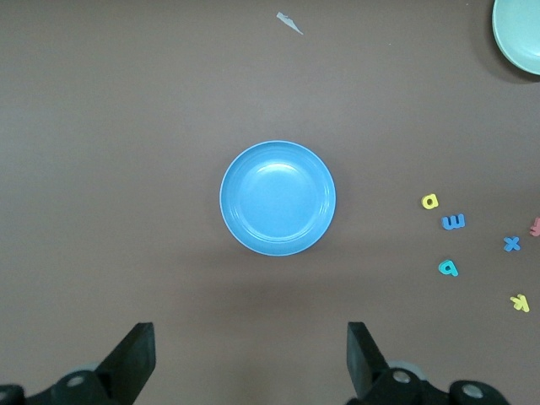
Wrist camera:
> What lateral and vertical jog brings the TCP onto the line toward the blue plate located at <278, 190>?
right: 2.1 centimetres; up: 5.4 centimetres
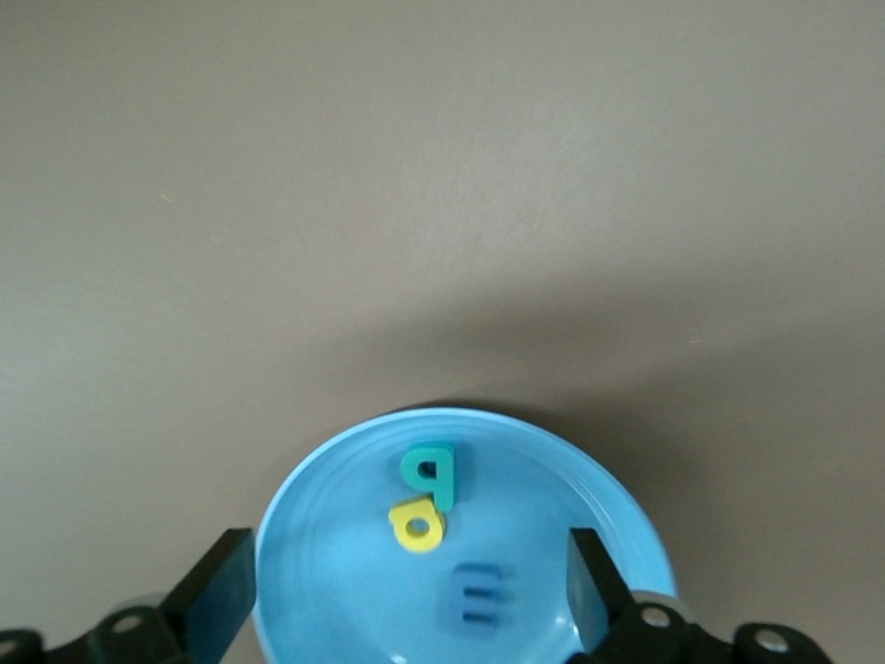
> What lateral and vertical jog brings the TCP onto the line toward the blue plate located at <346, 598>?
left: 4.1 centimetres; down: 7.9 centimetres
